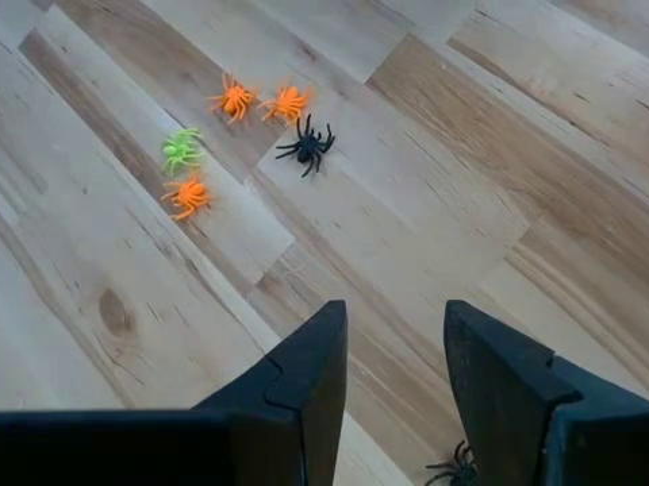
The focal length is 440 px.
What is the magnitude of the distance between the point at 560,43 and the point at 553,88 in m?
0.024

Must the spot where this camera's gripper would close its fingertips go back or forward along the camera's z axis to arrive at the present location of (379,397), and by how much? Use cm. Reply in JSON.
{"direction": "forward", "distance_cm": 10.2}

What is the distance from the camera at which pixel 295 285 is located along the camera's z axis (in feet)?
0.775

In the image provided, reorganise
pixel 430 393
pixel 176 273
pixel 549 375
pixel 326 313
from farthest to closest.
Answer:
pixel 176 273 → pixel 430 393 → pixel 326 313 → pixel 549 375

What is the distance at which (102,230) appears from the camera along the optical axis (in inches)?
11.37

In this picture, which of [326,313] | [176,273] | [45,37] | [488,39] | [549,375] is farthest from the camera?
[45,37]

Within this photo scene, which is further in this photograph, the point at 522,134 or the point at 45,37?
the point at 45,37

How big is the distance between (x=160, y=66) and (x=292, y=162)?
12.5 cm

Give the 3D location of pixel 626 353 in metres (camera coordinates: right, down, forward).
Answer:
(0.129, 0.047, 0.177)

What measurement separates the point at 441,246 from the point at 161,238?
0.166 metres

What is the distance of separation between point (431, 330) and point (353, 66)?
0.152 m

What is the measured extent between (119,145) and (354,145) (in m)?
0.161

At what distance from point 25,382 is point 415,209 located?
263 millimetres

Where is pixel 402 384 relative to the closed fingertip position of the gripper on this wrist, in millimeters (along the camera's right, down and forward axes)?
(18, 49, 100)

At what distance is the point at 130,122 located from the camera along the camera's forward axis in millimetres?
298

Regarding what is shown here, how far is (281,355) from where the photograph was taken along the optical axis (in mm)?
75

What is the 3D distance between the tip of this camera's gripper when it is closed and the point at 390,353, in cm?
11.1

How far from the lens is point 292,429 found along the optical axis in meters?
0.054

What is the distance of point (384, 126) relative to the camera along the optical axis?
235mm

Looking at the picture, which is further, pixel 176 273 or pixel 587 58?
pixel 176 273

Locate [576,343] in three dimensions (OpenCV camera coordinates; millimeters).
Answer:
(111, 44, 185)

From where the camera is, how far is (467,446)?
193mm

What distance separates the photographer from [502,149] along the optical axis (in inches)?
8.32

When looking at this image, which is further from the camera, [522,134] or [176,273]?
[176,273]

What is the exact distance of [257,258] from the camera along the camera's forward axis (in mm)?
247

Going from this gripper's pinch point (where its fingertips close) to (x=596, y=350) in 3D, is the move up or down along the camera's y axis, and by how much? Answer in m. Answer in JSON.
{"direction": "down", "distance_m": 0.028}

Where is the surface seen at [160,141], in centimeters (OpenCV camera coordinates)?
(-10.3, -6.5, 28.6)
